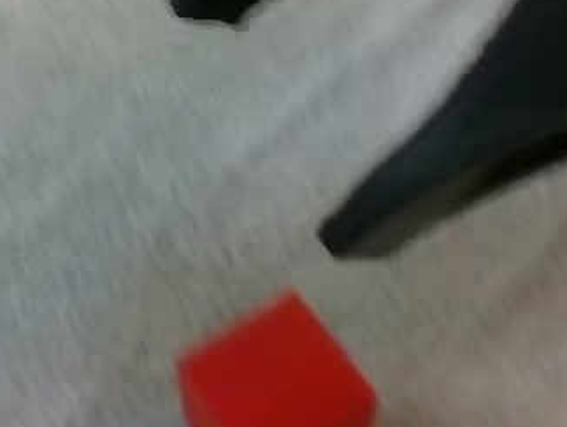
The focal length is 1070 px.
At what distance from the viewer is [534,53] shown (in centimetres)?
17.5

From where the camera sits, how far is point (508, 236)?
1.196ft

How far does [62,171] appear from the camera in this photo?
390mm

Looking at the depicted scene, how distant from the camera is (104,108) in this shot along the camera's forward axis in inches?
16.06

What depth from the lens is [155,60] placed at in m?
0.420

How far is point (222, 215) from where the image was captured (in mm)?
368

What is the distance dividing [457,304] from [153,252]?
4.01 inches

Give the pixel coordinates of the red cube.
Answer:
(276, 399)

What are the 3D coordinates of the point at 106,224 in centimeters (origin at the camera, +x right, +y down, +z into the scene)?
(-6.2, 0.4, 37.2)

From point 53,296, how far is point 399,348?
0.380 feet

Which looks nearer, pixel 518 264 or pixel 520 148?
pixel 520 148

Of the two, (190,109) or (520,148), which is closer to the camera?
(520,148)

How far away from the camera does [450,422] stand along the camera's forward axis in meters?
0.321

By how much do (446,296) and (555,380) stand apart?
0.043 meters

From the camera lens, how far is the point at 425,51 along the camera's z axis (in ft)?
1.354

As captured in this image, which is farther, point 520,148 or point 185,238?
point 185,238

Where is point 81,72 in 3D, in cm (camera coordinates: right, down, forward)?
(-8.0, -5.6, 42.2)

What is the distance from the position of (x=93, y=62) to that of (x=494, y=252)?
175 mm
